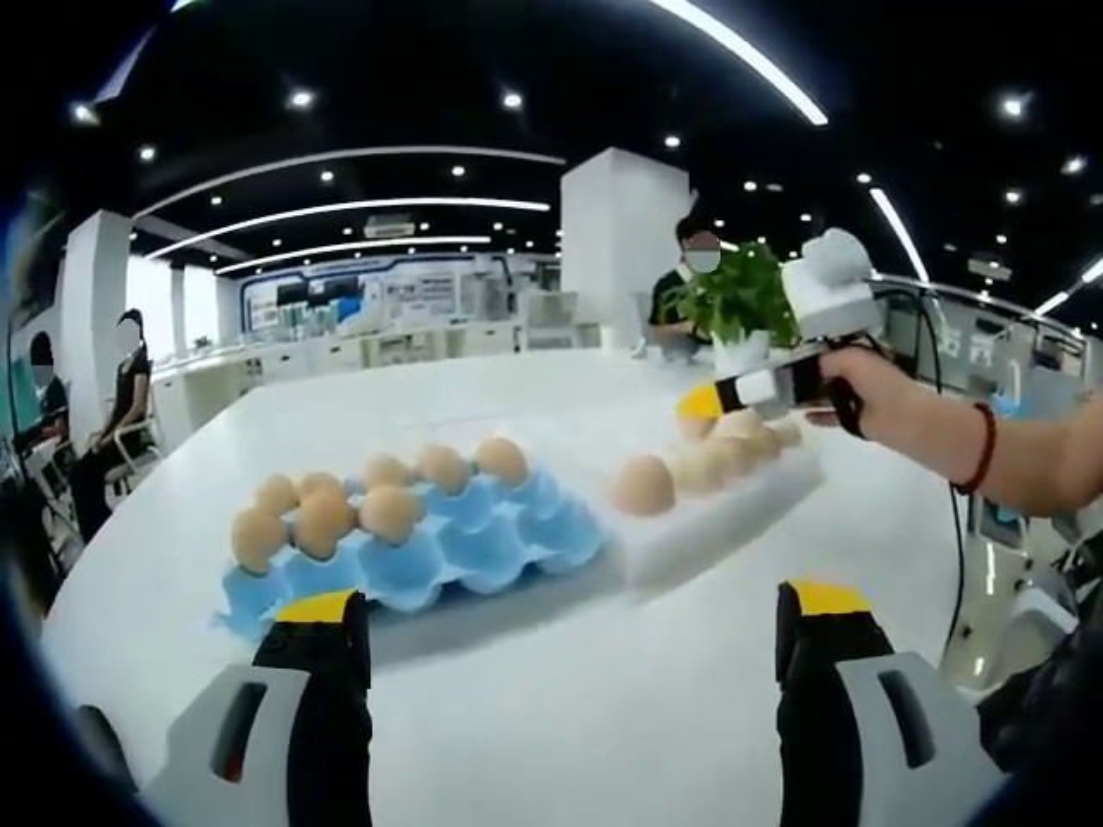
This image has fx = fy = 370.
### Ignore everything else; how wide is the brown egg at pixel <641, 491>?
[1] 7.4 inches [2] 3.5 inches [3] 1.6 inches
3

### How far does the white pillar at pixel <626, 198> lie from the point of view of this shot?
[1] 219.5 inches [2] 123.9 inches
2

### What distance separates the potted plant at pixel <736, 305> from the camera?
[1] 28.2 inches [2] 6.4 inches [3] 13.5 inches
1

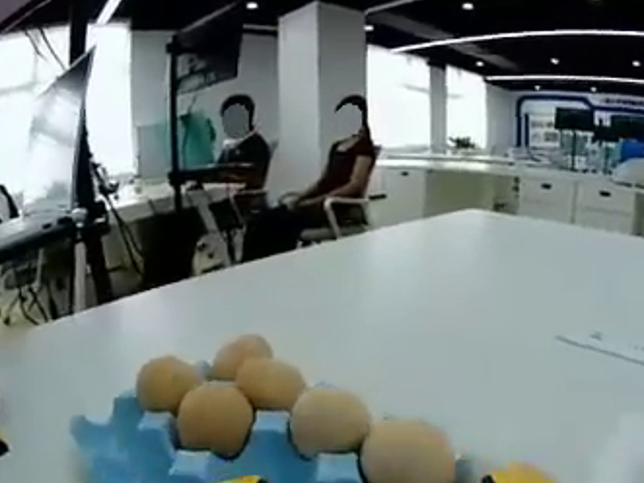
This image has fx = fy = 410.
### How far does the tan egg at pixel <214, 413> lie from the point of view of this shot?
[1] 7.3 inches [2] 4.1 inches
1

### What distance separates the brown egg at pixel <331, 419> from the camera?
[1] 7.2 inches [2] 4.0 inches [3] 2.3 inches
1

